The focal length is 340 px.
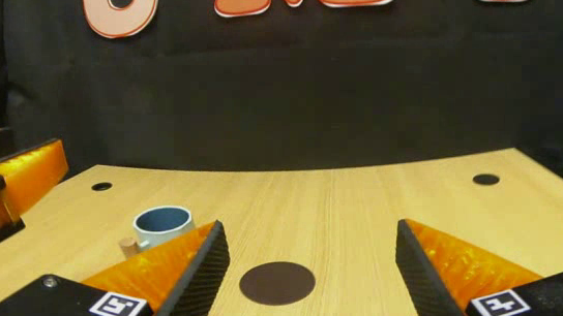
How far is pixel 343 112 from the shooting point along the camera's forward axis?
61.3 centimetres

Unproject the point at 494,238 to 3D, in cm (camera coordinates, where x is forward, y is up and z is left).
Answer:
(36.6, -14.0, -27.1)

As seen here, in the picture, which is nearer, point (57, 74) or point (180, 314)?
point (180, 314)

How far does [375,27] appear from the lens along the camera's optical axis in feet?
1.678

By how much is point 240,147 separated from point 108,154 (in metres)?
0.358

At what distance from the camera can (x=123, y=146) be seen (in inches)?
30.68

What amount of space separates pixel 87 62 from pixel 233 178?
18.53 inches

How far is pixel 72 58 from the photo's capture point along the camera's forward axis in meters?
0.679

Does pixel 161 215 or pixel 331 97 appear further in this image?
pixel 331 97

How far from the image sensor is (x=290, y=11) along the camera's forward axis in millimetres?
532

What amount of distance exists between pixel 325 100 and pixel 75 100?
0.596m

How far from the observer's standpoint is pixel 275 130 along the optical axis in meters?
0.666

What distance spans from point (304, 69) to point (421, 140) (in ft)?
0.917

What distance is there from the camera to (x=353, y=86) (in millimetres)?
581

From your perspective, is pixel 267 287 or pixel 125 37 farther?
pixel 125 37

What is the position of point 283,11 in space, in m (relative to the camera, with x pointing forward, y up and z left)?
(0.535, 0.292, 0.000)

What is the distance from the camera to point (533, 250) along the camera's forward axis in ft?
1.029
